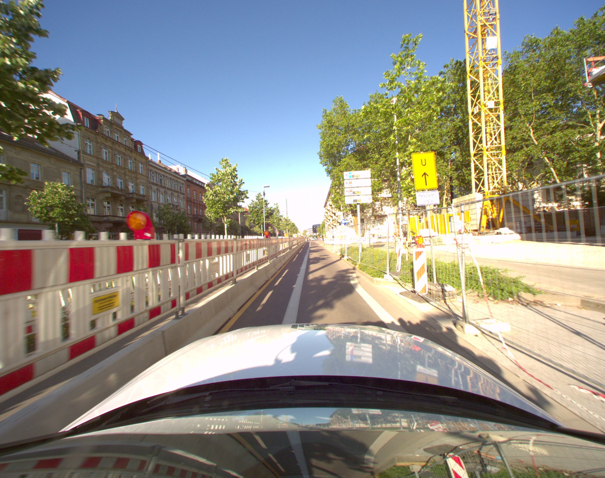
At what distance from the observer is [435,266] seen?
6.87m

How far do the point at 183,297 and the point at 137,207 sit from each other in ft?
126

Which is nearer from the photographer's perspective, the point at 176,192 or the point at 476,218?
the point at 476,218

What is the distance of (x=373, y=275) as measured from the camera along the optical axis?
7.85 metres

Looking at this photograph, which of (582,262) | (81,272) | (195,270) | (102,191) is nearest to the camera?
(81,272)

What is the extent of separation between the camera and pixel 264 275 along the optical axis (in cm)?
819

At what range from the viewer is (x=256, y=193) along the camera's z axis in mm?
22486

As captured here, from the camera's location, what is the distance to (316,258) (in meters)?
16.1

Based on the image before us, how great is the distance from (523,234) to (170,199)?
55874 millimetres

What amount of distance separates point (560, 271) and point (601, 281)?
1.87 meters

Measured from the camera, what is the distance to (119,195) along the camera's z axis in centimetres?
3355

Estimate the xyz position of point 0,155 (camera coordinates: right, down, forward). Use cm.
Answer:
(-504, -134, 373)

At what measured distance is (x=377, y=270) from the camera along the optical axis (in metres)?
7.93

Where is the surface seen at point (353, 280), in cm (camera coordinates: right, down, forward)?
(166, 150, 805)

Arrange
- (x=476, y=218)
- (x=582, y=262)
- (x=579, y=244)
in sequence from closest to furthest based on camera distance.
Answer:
(x=582, y=262)
(x=579, y=244)
(x=476, y=218)

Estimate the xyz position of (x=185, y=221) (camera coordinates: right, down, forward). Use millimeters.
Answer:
(-23373, -3081, 43496)

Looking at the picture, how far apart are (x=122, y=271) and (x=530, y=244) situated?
893 inches

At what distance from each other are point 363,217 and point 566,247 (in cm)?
2885

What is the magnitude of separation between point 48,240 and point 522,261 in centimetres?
4146

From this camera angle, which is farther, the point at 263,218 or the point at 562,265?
the point at 263,218

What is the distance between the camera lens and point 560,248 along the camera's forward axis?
12538 mm

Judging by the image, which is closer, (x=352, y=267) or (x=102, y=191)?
(x=352, y=267)

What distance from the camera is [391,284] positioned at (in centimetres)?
701
